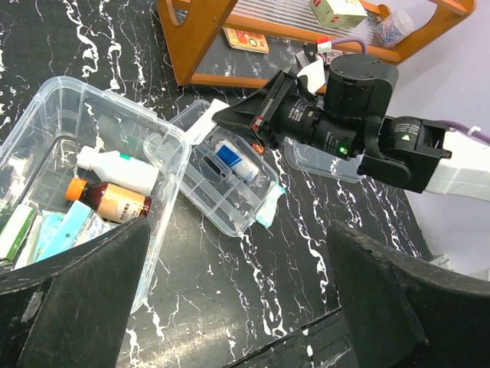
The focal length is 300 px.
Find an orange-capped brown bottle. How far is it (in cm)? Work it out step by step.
Location: (116, 203)
Opposite edges: (68, 186), (147, 214)
Apparent size = sqrt((147 - 68)^2 + (214 - 186)^2) = 84 px
True size: about 9.9 cm
Distance from the camera = focal length * true size / apparent size = 300 * 9.9 / 84 = 35.4 cm
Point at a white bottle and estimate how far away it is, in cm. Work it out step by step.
Location: (112, 166)
Opposite edges: (77, 154), (155, 181)
Apparent size = sqrt((155 - 77)^2 + (181 - 154)^2) = 83 px
True size: about 10.3 cm
Distance from the camera = focal length * true size / apparent size = 300 * 10.3 / 83 = 37.2 cm
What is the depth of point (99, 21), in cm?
49.8
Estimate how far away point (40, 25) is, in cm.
44.4
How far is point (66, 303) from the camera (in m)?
0.081
